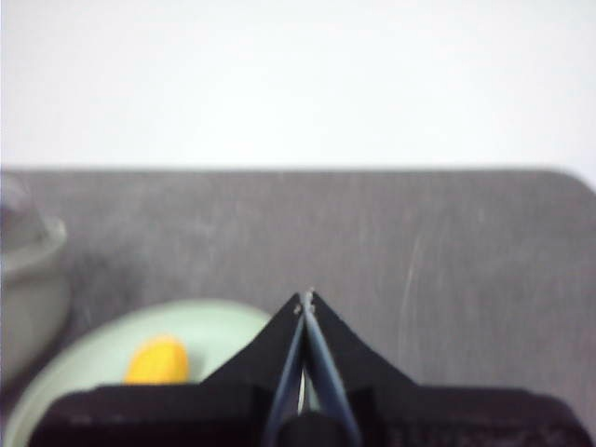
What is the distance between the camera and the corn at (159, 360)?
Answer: 31.5 cm
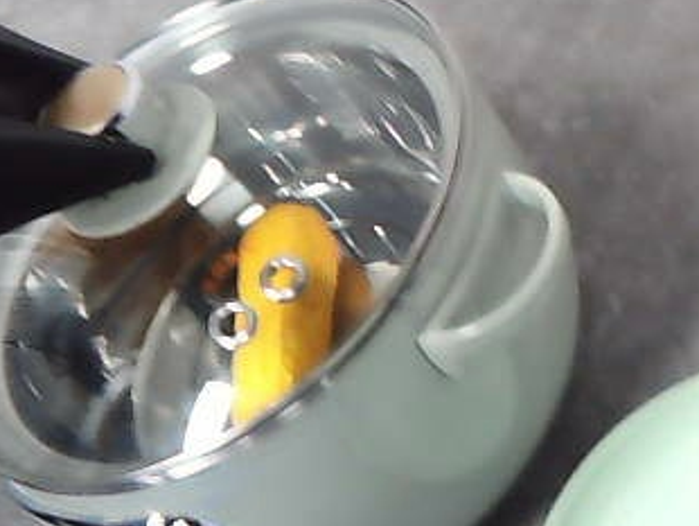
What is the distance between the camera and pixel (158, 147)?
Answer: 44.1 cm
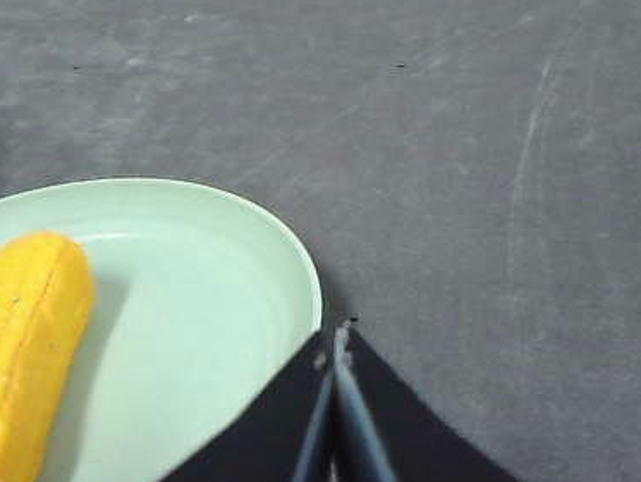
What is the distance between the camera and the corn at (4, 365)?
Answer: 25.6 cm
